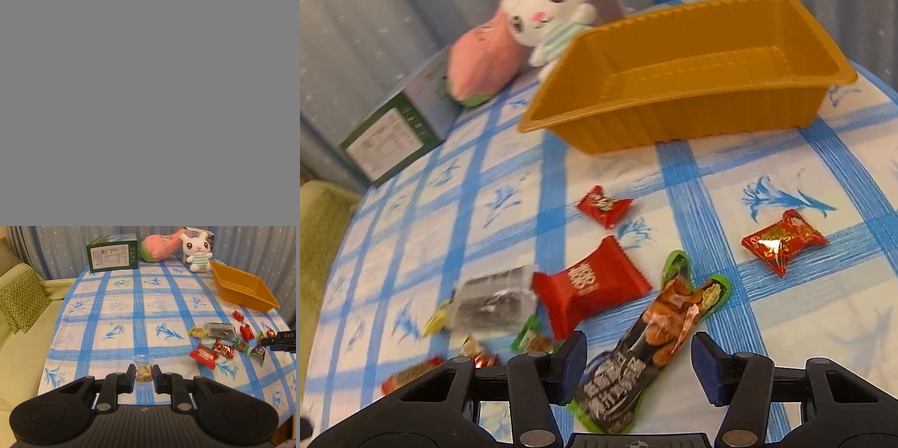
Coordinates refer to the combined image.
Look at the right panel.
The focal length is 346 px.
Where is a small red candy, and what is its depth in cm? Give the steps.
Location: (605, 206)
Edges: (587, 192), (623, 217)
Size in the image = sqrt((623 - 587)^2 + (217 - 192)^2) = 44 px
Physical size: about 3.4 cm
Distance = focal length * physical size / size in the image = 346 * 3.4 / 44 = 26.7 cm
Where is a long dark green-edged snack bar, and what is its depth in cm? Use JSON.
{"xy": [653, 346], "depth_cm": 17.5}
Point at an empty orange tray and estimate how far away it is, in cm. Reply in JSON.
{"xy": [686, 72], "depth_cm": 35.0}
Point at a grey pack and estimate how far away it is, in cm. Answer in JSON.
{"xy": [494, 300], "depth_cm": 23.3}
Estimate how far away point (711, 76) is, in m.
0.331
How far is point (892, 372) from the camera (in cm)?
13.9
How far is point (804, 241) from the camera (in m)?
0.187
